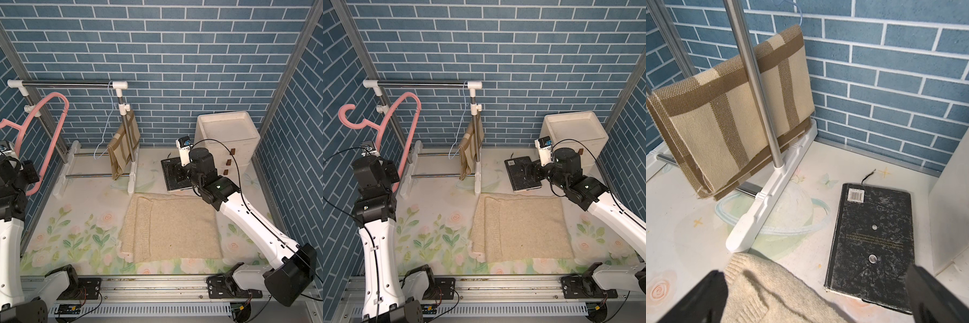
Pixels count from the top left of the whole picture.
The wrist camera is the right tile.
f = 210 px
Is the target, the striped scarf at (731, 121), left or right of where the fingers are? left
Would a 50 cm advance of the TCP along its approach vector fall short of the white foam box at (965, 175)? no
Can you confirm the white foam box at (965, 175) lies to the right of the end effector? yes
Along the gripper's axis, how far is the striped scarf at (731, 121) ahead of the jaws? 27.0 cm
